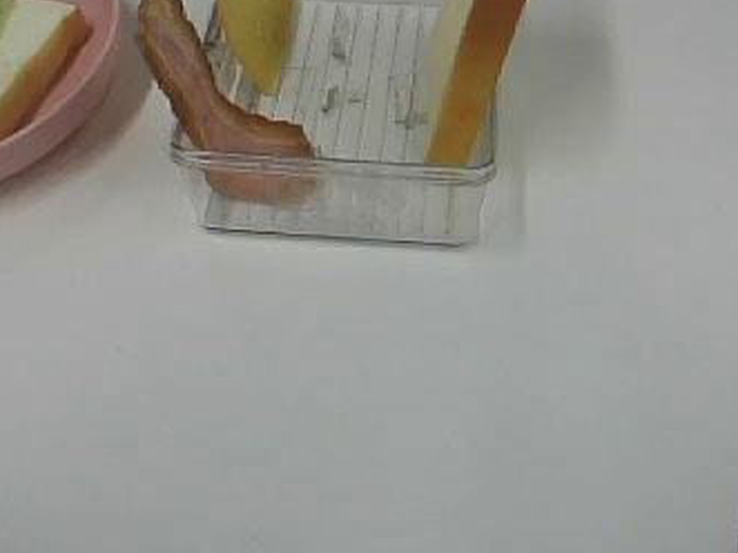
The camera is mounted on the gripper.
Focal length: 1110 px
1. farther from camera: the spot at pixel (696, 117) than the spot at pixel (500, 288)?
yes
2. Looking at this photo, what's the depth of the spot at pixel (10, 373)?
17.2 inches
3. From this vantage point, how far off is the spot at pixel (567, 217)?
19.4 inches
4. How far is the spot at pixel (25, 233) from me, looking through this camera?
19.1 inches
5. What's the z-distance of the spot at pixel (3, 268) from the camera?
18.6 inches
6. Estimate the real-world distance between the spot at pixel (3, 268) and the spot at pixel (500, 288).
8.3 inches
